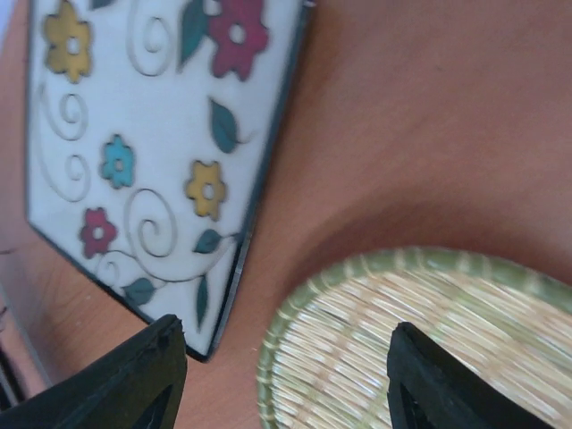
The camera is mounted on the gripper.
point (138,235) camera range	23.1 centimetres
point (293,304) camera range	16.6 centimetres
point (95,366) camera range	6.7 centimetres
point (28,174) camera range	27.6 centimetres
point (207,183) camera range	19.1 centimetres
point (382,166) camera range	15.5 centimetres
